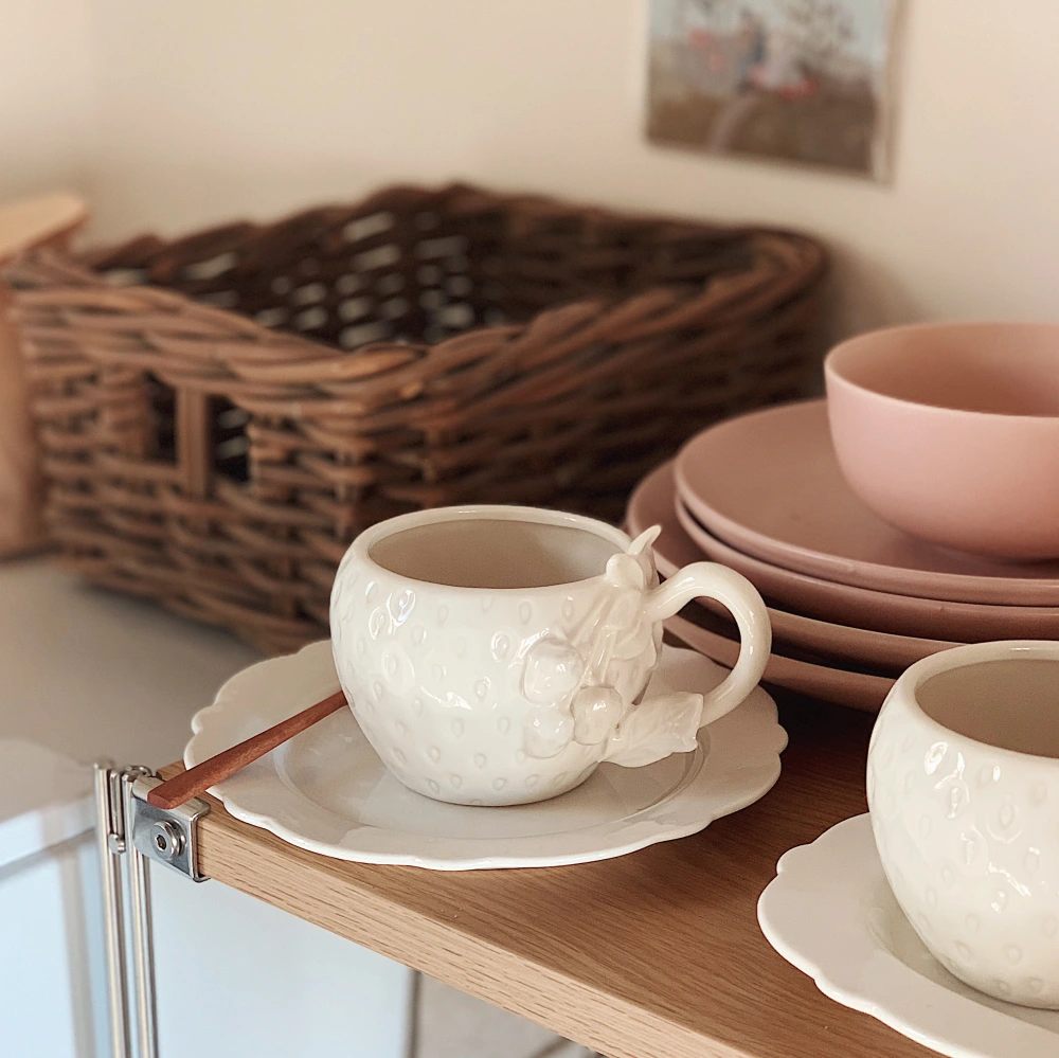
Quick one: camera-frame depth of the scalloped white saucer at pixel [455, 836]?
Roughly 59.7 centimeters from the viewpoint.
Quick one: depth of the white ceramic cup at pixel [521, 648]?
58.1 centimeters.
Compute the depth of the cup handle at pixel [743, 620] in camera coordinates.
That's 60.3 centimeters.
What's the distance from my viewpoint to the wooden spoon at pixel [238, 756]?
Around 61.5 centimeters.
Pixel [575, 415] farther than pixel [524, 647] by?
Pixel [575, 415] is farther by 28.9 centimeters.
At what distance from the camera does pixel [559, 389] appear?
84.9 centimeters or so.
